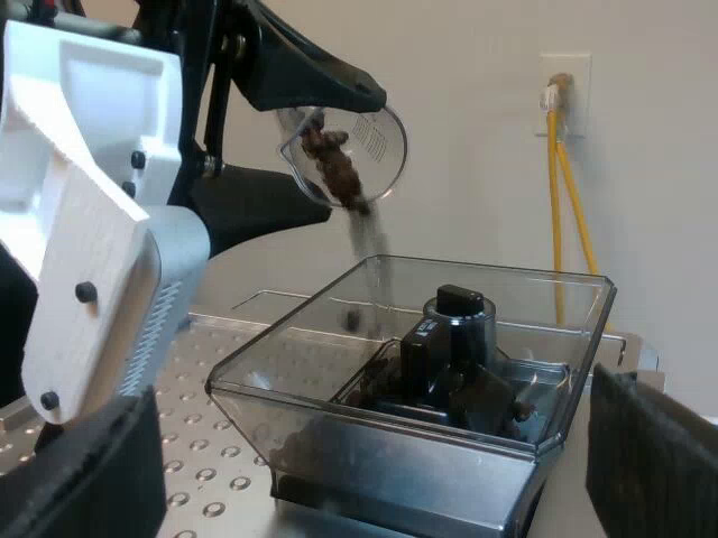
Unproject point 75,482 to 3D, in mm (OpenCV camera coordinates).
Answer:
(-32, 22, 75)

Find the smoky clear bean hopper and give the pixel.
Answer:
(338, 370)

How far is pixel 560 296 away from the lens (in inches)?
14.03

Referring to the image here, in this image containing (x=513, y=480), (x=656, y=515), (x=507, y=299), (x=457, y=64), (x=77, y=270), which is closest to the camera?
(x=656, y=515)

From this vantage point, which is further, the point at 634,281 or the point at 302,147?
the point at 634,281

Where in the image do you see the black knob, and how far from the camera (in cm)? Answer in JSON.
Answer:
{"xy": [458, 305], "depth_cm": 32.9}

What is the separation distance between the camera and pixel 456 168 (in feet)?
3.654

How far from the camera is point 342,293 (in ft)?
1.221

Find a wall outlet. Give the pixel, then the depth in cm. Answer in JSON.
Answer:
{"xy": [564, 95], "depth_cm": 101.9}

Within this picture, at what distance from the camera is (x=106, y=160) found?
0.219m

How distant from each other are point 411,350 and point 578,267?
2.786 ft

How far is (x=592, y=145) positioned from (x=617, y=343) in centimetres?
68.8

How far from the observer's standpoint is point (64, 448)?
0.267ft

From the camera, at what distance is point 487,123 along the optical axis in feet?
3.494

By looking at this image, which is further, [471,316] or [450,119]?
[450,119]

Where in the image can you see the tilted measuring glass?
(377, 146)

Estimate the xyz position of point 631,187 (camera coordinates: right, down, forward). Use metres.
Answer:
(0.390, -0.139, 1.028)

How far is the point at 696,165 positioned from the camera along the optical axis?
979 mm

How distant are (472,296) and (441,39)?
2.649ft

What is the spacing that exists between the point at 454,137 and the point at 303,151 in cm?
82.7

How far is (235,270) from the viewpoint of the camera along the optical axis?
1.381 metres
